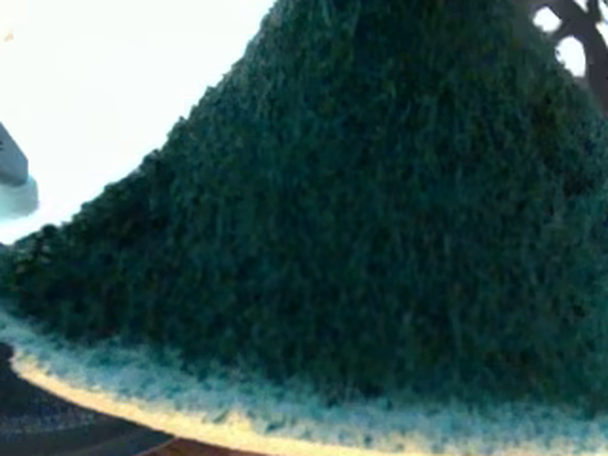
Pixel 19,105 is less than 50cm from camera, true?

Yes.

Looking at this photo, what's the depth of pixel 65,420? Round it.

25cm or so.

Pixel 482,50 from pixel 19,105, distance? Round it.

roughly 25cm

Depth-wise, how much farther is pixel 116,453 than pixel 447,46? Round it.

It's 18cm deeper.

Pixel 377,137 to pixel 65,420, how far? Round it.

I'd say 23cm.

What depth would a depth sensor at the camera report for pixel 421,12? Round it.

Approximately 6cm.

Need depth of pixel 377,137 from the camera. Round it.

It's roughly 6cm from the lens.

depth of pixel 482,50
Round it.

Depth: 6cm.

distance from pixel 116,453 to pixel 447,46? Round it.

My estimate is 22cm.

